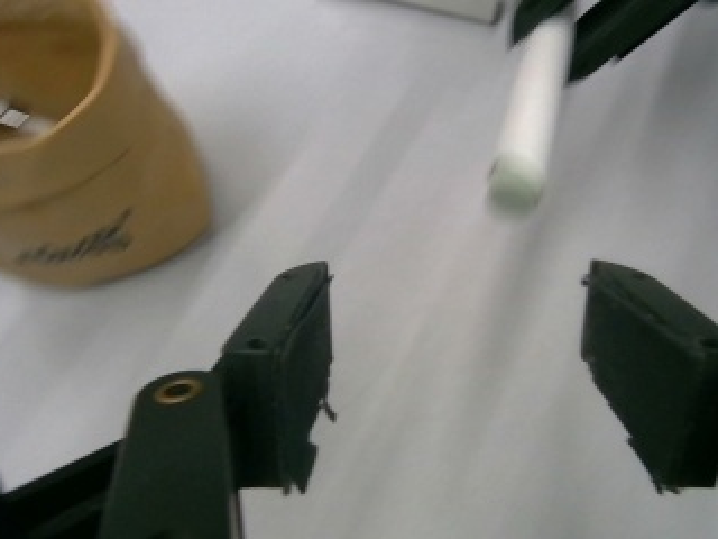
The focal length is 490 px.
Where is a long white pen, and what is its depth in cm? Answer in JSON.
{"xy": [519, 167], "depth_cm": 11.0}
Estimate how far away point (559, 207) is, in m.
0.198
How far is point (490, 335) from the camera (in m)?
0.179
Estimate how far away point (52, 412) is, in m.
0.171
